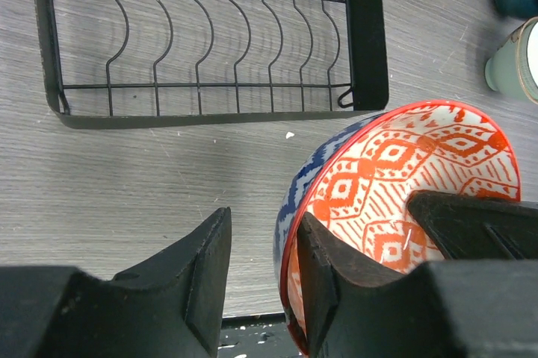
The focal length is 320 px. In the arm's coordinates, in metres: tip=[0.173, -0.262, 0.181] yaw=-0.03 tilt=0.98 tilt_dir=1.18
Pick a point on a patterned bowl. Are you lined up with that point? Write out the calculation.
Patterned bowl: pixel (431, 145)
Going straight down, the gripper lands at: (178, 203)
Gap right in the image ~ 0.069 m
Gap up in the image ~ 0.034 m
Image right, in the arm's axes = (cos(yaw), sin(yaw)) = (cos(-0.03), sin(-0.03)) = (1.000, -0.030)
Image up, in the arm's axes = (-sin(yaw), cos(yaw)) = (0.030, 1.000)
Move = gap right * image right + gap up * image up = 0.069 * (1.000, -0.030) + 0.034 * (0.030, 1.000) = (0.070, 0.032) m
Goal = tip + move = (0.173, -0.262) + (0.070, 0.032) = (0.243, -0.230) m
Length of the move = sqrt(0.070**2 + 0.032**2) = 0.077 m
Lined up (within 0.02 m)? 0.077 >= 0.02, so no
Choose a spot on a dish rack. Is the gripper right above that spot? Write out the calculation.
Dish rack: pixel (222, 61)
Going straight down, the gripper lands at: (178, 203)
Gap right in the image ~ 0.040 m
Gap up in the image ~ 0.137 m
Image right, in the arm's axes = (cos(yaw), sin(yaw)) = (cos(-0.03), sin(-0.03)) = (1.000, -0.030)
Image up, in the arm's axes = (-sin(yaw), cos(yaw)) = (0.030, 1.000)
Move = gap right * image right + gap up * image up = 0.040 * (1.000, -0.030) + 0.137 * (0.030, 1.000) = (0.044, 0.136) m
Goal = tip + move = (0.173, -0.262) + (0.044, 0.136) = (0.217, -0.126) m
Length of the move = sqrt(0.044**2 + 0.136**2) = 0.143 m
Lined up (within 0.02 m)? 0.143 >= 0.02, so no
